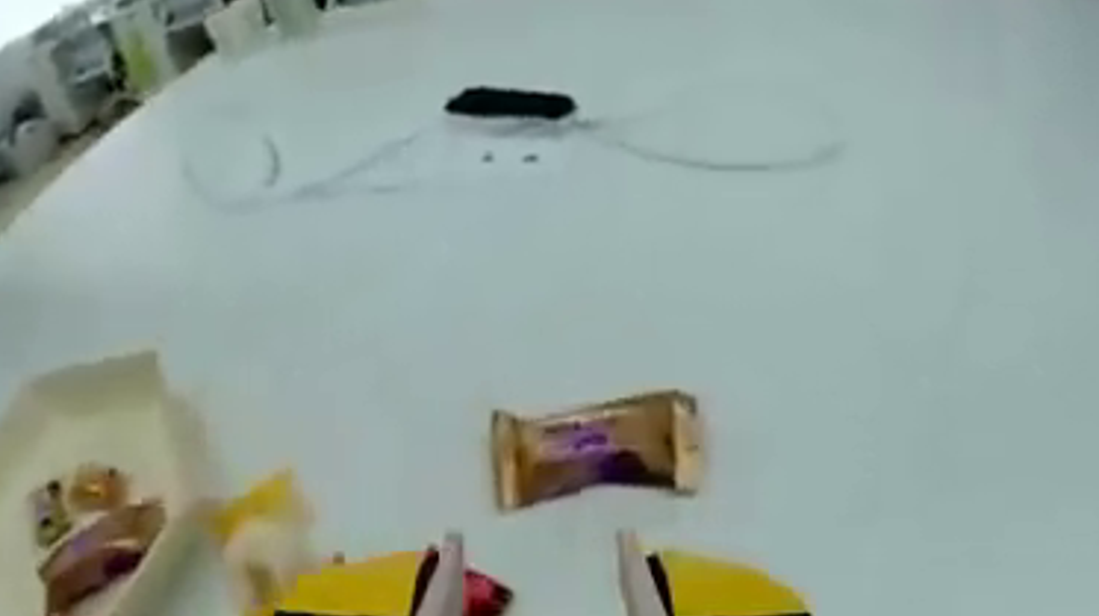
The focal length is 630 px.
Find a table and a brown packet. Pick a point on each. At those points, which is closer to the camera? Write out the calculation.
Table: pixel (1006, 275), depth ~ 27.7 cm
Brown packet: pixel (599, 449), depth ~ 23.1 cm
Depths: 23.1 < 27.7
Closer: brown packet
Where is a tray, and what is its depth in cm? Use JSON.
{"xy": [148, 414], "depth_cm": 29.3}
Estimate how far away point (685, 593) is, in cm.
8.7
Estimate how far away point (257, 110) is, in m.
0.66
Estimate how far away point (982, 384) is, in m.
0.23
